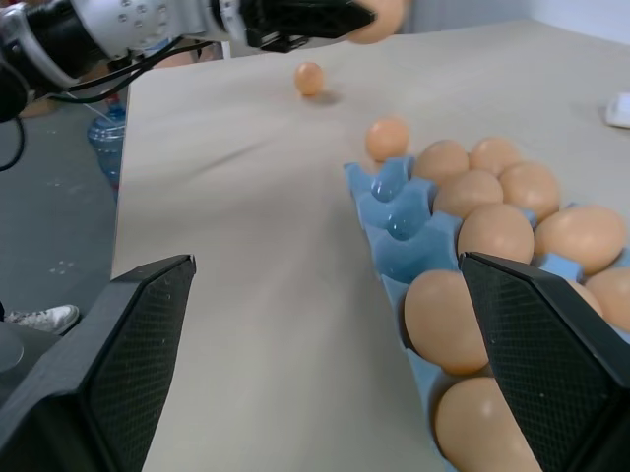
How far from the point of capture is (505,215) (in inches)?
9.07

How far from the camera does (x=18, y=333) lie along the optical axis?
16.77 inches

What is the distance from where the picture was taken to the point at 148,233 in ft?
1.028

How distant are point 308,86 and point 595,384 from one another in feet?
1.633

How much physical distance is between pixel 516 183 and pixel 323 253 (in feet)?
0.471

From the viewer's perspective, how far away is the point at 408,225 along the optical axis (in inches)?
11.05

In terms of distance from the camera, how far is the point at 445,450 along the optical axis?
0.160m

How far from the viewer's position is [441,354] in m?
0.182

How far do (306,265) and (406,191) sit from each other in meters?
0.092

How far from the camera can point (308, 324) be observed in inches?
9.25

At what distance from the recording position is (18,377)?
0.381 metres

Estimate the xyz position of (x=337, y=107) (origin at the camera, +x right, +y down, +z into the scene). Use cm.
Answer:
(3.5, -16.1, 49.5)

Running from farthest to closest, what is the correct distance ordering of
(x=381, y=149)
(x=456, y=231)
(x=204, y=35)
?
1. (x=381, y=149)
2. (x=204, y=35)
3. (x=456, y=231)

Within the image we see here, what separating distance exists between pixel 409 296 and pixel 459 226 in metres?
0.075

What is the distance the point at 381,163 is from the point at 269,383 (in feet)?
0.797

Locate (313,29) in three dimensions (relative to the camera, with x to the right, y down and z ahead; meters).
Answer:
(0.003, -0.135, 0.255)

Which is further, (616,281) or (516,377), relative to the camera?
(616,281)

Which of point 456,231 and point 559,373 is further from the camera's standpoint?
point 456,231

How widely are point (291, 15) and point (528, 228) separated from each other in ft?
0.653

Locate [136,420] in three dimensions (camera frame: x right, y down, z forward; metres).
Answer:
(-0.030, 0.033, 0.067)

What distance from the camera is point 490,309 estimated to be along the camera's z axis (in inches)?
3.50

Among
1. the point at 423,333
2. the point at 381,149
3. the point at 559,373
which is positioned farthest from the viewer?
the point at 381,149

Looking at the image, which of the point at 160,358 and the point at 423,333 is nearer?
the point at 160,358
